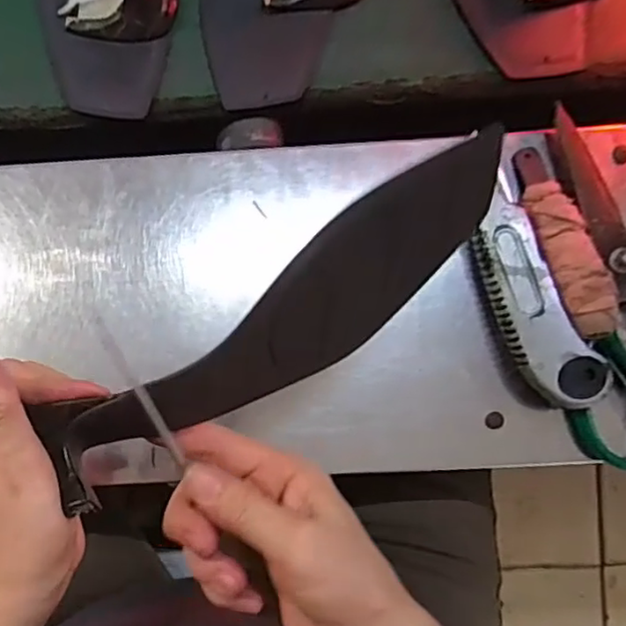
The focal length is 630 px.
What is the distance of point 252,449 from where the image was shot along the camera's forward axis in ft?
0.949

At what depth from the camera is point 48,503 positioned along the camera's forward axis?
0.776 feet

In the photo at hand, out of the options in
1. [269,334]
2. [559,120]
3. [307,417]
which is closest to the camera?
[269,334]

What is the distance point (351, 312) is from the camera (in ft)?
0.992

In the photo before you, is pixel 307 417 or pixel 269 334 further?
pixel 307 417

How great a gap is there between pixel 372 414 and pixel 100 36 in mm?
290

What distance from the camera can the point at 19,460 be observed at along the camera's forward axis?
0.231 metres

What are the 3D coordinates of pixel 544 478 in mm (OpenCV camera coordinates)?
(399, 314, 1232)

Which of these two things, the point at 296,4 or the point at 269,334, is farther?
the point at 296,4

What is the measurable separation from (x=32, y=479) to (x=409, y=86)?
0.340 metres

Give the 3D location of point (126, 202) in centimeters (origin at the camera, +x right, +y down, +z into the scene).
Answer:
(-11.5, -6.5, 38.2)

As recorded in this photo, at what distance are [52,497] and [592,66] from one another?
0.420m

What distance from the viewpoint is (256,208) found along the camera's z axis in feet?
1.305

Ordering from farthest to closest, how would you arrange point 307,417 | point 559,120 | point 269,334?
point 559,120 → point 307,417 → point 269,334

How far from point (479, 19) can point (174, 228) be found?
233mm

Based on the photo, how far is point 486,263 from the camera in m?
0.407

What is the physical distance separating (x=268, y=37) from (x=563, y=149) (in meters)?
0.187

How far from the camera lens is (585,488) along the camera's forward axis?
126.8cm

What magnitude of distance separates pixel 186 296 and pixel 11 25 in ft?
0.691

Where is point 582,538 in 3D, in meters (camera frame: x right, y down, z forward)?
(0.490, 0.442, 1.286)

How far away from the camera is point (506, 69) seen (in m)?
0.467

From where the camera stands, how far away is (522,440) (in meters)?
0.422
